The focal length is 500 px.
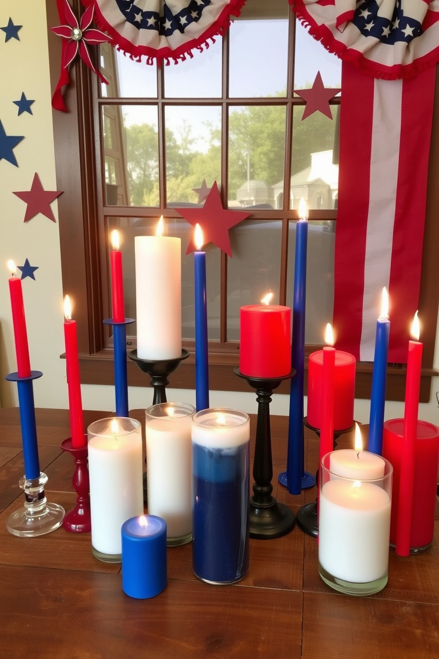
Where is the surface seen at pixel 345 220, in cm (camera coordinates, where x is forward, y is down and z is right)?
(179, -39, 45)

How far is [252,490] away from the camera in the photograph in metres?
0.80

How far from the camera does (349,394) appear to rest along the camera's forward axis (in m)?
0.67

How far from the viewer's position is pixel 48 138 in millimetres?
1868

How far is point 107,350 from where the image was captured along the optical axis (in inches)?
80.0

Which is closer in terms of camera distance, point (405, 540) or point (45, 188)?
point (405, 540)

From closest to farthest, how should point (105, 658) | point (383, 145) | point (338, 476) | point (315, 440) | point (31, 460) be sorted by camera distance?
point (105, 658)
point (338, 476)
point (31, 460)
point (315, 440)
point (383, 145)

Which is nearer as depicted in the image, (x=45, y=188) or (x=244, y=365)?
(x=244, y=365)

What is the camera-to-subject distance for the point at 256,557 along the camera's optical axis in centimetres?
64

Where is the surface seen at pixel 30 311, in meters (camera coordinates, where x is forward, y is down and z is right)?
(2.03, -0.07, -0.77)

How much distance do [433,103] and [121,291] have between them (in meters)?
1.42

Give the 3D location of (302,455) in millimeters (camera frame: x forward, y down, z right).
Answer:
(808, 205, 135)

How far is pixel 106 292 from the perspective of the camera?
2008 millimetres

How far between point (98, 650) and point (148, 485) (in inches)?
8.3

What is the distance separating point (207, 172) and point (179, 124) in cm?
21

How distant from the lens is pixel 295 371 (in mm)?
691

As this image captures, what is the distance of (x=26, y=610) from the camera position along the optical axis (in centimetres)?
55

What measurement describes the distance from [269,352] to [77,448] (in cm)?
29

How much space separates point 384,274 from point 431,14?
834mm

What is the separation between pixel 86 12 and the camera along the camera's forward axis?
1.70 m

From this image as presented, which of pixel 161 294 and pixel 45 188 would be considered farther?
pixel 45 188

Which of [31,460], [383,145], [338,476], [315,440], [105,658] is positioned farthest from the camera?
[383,145]

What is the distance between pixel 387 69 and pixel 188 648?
1718 millimetres
